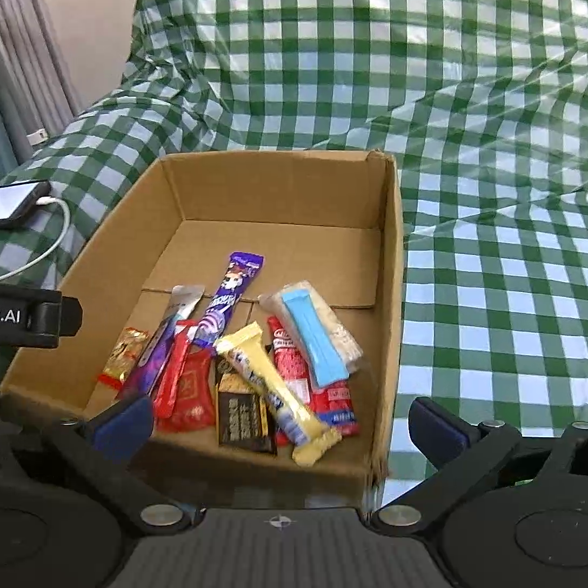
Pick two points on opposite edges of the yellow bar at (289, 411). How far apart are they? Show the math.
True size ~ 11.7 cm
Edges: (231, 334), (323, 456)
Size in pixels = sqrt((323 - 231)**2 + (456 - 334)**2) = 153 px
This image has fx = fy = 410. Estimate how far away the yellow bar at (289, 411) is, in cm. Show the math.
Depth = focal length * true size / size in pixels = 410 * 11.7 / 153 = 31.4 cm
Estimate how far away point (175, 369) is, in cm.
34.2
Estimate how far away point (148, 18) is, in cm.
58.3
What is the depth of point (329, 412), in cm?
30.4
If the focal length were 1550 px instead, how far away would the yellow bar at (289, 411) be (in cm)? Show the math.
Depth = focal length * true size / size in pixels = 1550 * 11.7 / 153 = 118.5 cm
